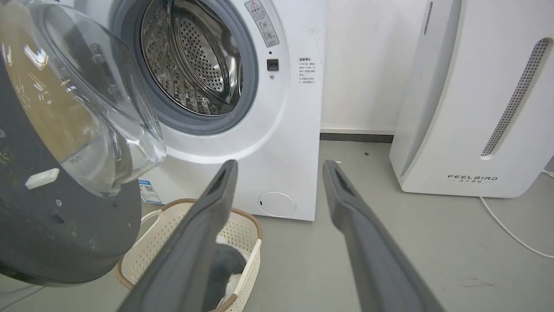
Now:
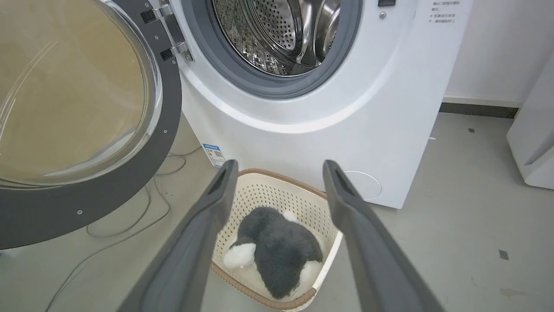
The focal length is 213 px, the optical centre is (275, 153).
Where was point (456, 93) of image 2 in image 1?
[353, 126]
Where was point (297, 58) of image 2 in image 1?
[227, 98]
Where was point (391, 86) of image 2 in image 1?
[285, 124]
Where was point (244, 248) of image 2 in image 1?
hidden
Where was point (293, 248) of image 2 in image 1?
[218, 264]
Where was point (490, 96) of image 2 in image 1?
[376, 128]
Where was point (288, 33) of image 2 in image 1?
[217, 78]
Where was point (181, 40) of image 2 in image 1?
[111, 83]
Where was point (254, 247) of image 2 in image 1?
hidden
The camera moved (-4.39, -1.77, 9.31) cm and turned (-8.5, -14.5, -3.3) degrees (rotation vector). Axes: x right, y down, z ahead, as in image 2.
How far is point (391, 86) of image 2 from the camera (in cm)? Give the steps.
In image 1: (285, 124)
Lens distortion: small
Without the rotation = (285, 124) rotated by (8.5, 14.5, 3.3) degrees = (345, 91)
Parallax in x = 345 - 391 = -46 px
Pixels from centre = 345 - 275 = 70 px
Depth = (focal length × move right - pixels from centre × move ahead) / parallax = (213 × (-4.39) - 70 × 9.31) / (-46) = (-935.07 - 651.7) / (-46) = -1586.77 / (-46) = 34.5 cm
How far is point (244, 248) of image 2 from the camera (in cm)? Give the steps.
In image 1: hidden, so can't triangulate
Estimated depth ≈ 45.2 cm
